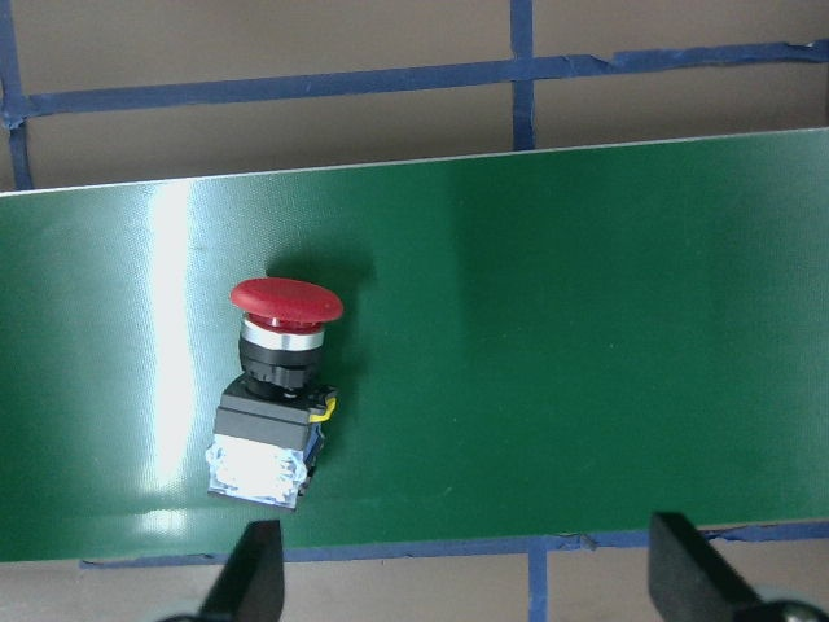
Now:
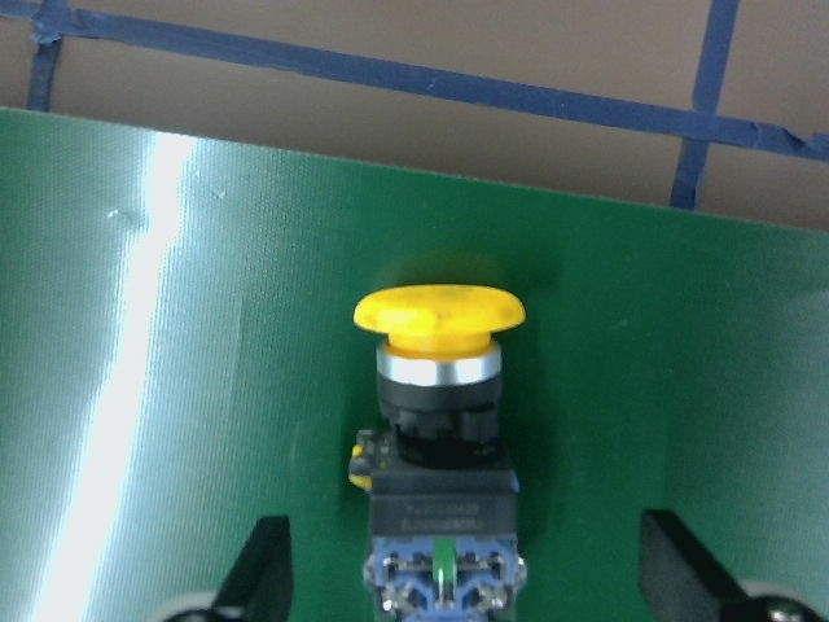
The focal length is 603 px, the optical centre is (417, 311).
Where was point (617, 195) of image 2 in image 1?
[470, 139]
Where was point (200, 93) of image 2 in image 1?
[138, 137]
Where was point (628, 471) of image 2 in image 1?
[484, 343]
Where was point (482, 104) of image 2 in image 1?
[350, 93]
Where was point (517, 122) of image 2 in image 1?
[380, 101]
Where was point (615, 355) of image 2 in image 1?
[456, 267]
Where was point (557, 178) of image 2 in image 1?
[422, 137]
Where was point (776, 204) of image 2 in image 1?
[596, 116]
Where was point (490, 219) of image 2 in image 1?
[347, 193]
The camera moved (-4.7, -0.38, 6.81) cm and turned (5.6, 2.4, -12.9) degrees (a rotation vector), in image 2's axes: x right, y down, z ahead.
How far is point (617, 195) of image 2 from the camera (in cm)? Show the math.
Match in image 1: (470, 139)
Lens distortion: small
With the camera's turn undone = (470, 139) rotated by (-5.6, -2.4, 12.9) degrees = (474, 214)
Disparity in x = 474 − 617 = -143 px
Pixels from centre = 474 − 417 = 57 px
Depth = (focal length × move right − pixels from centre × move ahead) ÷ disparity = (603 × (-4.7) − 57 × 6.81) ÷ (-143) = (-2834.1 − 388.17) ÷ (-143) = -3222.27 ÷ (-143) = 22.5 cm
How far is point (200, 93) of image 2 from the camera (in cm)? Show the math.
Match in image 1: (138, 137)
Lens distortion: small
With the camera's turn undone = (138, 137) rotated by (-5.6, -2.4, 12.9) degrees = (155, 137)
Disparity in x = 155 − 200 = -45 px
Pixels from centre = 155 − 417 = -262 px
Depth = (focal length × move right − pixels from centre × move ahead) ÷ disparity = (603 × (-4.7) − (-262) × 6.81) ÷ (-45) = (-2834.1 − (-1784.22)) ÷ (-45) = -1049.88 ÷ (-45) = 23.3 cm
